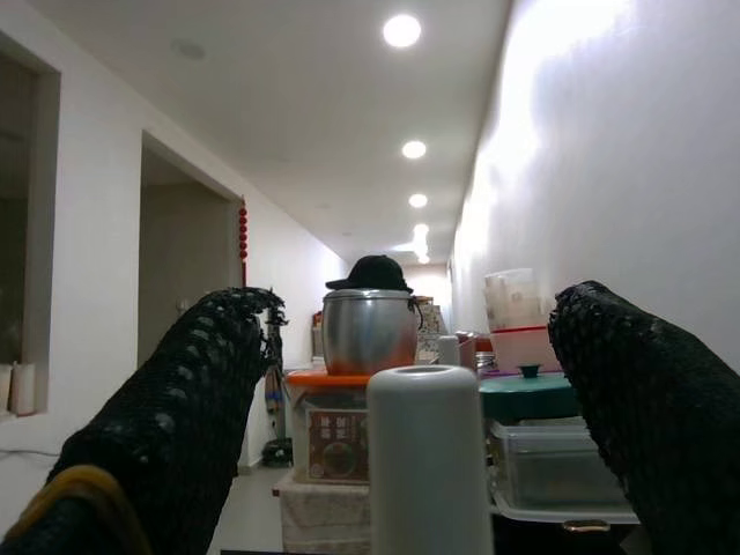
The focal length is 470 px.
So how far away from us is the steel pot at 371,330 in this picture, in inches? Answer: 51.1
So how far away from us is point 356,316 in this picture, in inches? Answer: 51.5
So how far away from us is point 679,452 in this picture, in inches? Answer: 2.5
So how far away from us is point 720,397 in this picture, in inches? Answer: 2.4
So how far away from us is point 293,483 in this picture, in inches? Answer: 48.6
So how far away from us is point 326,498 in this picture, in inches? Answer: 46.3
